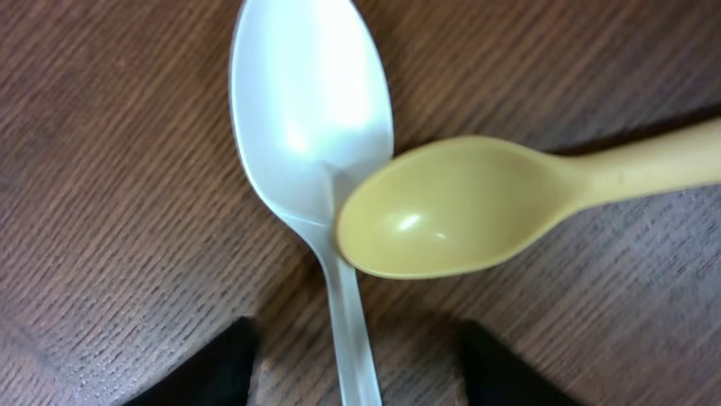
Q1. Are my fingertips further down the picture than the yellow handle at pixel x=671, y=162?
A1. Yep.

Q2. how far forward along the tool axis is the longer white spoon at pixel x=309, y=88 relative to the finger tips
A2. 2.2 cm.

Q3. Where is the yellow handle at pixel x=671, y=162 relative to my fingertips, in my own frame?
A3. 7.8 cm right; 4.3 cm up; 1.4 cm forward.

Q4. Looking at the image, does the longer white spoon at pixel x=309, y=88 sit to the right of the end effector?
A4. Nope.

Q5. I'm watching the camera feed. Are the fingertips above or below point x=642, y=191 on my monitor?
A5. Below.

